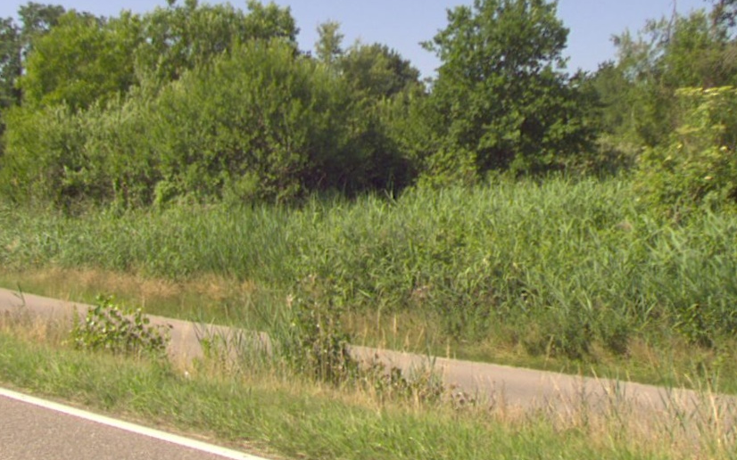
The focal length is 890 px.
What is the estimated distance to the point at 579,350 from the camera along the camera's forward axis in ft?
47.6

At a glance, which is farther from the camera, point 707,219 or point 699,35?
point 699,35

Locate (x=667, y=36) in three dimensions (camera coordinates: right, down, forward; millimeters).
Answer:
(10718, -6778, 32890)

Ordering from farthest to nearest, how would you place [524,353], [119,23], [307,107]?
[119,23] → [307,107] → [524,353]

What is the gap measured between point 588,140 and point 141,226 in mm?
15224

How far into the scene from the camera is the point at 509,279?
635 inches

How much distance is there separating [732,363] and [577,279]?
3.11m

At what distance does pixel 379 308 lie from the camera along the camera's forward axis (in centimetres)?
1741

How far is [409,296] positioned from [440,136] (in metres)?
15.7

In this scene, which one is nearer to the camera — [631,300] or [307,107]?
[631,300]

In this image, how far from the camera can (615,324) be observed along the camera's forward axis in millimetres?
14227

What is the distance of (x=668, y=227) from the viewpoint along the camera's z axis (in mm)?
15814

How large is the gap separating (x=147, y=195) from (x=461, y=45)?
11.8m

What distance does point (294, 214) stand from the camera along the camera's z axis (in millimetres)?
22115

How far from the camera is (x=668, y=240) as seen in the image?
54.4 ft

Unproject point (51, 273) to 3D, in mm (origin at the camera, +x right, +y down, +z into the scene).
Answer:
(-9303, 1234, 25453)

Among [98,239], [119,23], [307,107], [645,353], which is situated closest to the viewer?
[645,353]

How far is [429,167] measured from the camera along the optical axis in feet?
104

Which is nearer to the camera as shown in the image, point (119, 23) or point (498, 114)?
point (498, 114)

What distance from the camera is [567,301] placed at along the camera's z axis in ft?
52.2

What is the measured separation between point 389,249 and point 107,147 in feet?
50.6

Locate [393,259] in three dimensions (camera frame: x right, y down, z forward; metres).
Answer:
(0.50, 0.58, 18.28)

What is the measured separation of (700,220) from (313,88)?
1388 centimetres
